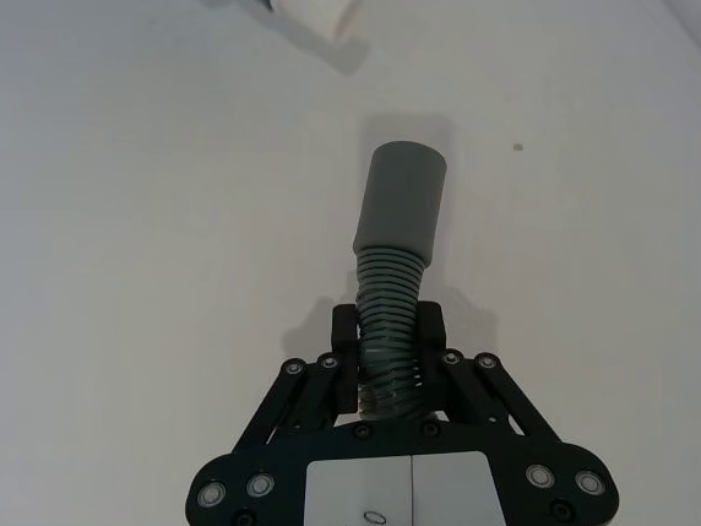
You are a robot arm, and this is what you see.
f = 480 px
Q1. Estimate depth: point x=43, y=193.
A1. It's roughly 9.0 inches from the lens.

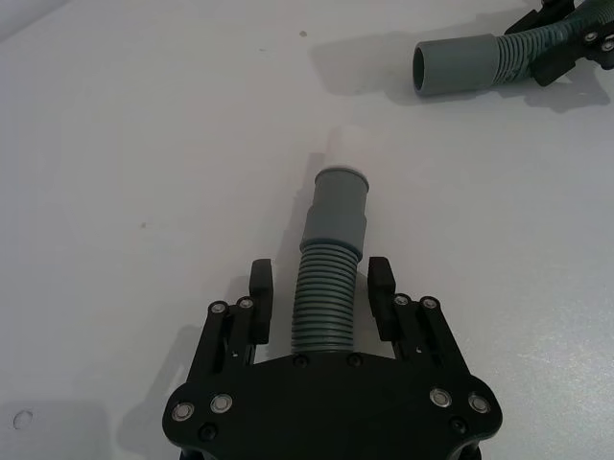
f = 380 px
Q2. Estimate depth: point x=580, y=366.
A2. It's roughly 5.6 inches from the lens.

